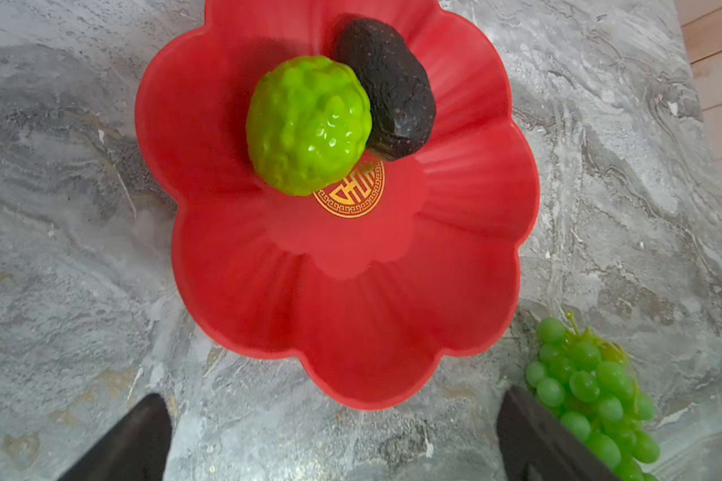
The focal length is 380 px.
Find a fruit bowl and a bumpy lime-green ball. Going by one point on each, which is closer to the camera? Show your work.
Fruit bowl: at (361, 277), depth ≈ 25.7 cm
Bumpy lime-green ball: at (308, 119), depth ≈ 18.7 cm
Comparison: 18.7 < 25.7
Closer to the camera: bumpy lime-green ball
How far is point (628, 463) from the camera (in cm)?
26.5
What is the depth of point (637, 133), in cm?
42.7
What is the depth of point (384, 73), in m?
0.232
